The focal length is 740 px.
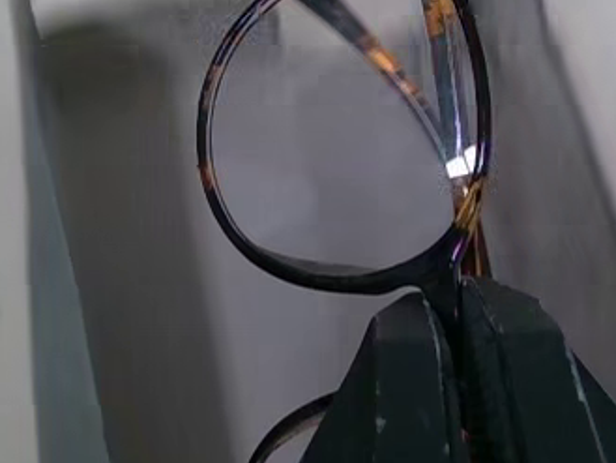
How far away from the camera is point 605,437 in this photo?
2.62 inches

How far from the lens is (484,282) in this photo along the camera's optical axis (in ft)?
0.30

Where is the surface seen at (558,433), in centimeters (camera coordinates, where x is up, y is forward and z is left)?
(-1.8, 6.3, -2.2)

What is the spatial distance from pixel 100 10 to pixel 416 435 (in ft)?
0.52

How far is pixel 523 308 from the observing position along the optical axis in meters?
0.08

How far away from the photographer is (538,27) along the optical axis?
0.19m

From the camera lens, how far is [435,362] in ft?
0.24

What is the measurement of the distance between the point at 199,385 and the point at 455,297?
0.252 ft

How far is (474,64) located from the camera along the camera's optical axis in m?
0.11

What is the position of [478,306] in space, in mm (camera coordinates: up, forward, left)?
(-9, 84, -20)

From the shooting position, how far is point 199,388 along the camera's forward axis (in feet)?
0.50

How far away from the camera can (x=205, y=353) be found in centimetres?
15.7

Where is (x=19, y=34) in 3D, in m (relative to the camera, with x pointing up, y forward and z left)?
(0.048, 0.186, 0.069)

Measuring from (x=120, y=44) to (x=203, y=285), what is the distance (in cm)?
6.6

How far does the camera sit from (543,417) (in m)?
0.07
